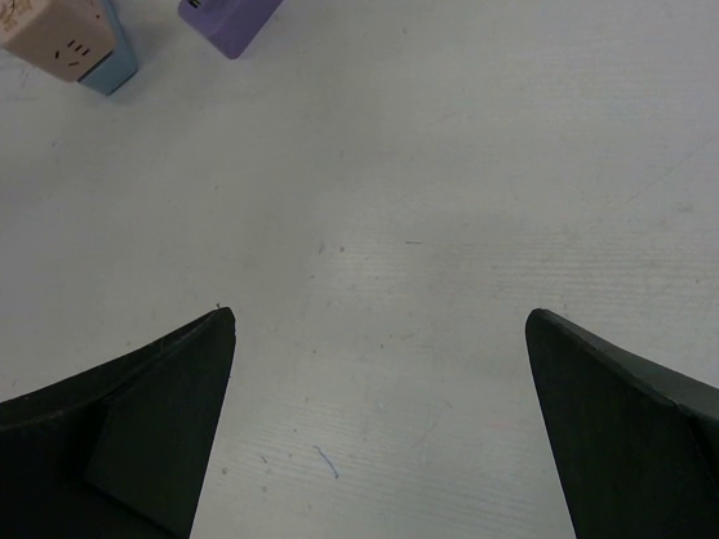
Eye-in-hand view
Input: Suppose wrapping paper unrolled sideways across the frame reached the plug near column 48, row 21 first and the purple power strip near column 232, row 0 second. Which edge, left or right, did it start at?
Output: Left.
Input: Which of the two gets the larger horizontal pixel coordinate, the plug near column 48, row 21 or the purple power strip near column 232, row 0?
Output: The purple power strip.
